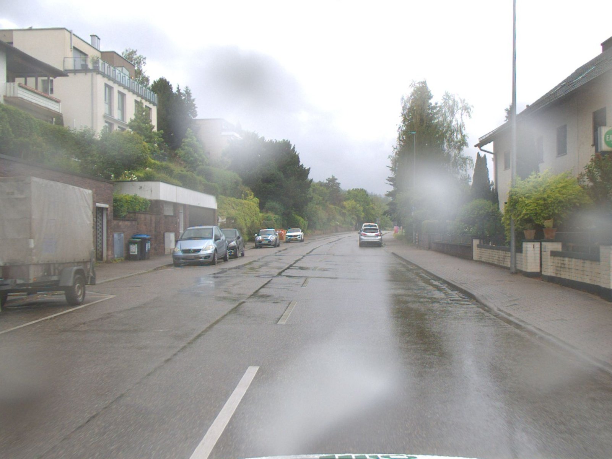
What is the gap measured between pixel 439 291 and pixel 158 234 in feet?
67.6

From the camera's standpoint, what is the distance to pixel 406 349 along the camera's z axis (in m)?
7.82

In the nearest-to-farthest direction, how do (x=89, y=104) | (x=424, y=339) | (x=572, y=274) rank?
(x=424, y=339), (x=572, y=274), (x=89, y=104)

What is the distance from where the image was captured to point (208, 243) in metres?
26.0

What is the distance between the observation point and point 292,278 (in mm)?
18276

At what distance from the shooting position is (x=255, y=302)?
41.6ft

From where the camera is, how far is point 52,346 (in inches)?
319

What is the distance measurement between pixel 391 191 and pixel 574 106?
133 ft

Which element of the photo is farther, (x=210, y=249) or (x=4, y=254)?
(x=210, y=249)

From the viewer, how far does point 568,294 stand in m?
13.1

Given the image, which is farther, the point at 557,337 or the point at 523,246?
the point at 523,246

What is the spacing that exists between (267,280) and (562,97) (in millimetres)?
14951

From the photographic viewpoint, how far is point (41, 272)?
11.7 meters

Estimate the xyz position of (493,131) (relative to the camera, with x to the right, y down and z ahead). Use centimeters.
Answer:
(1101, -547, 3572)

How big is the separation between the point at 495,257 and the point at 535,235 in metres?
3.81

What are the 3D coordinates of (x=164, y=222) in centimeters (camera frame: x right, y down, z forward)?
(-758, -36, 3359)

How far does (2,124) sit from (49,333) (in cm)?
2478

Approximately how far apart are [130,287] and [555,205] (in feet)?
39.8

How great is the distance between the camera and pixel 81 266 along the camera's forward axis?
43.9ft

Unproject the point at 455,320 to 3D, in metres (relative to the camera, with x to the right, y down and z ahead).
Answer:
(2.51, 1.46, 10.29)

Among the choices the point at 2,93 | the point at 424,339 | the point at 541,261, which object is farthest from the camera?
the point at 2,93

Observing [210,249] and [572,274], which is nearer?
[572,274]

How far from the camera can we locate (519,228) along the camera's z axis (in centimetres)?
1869
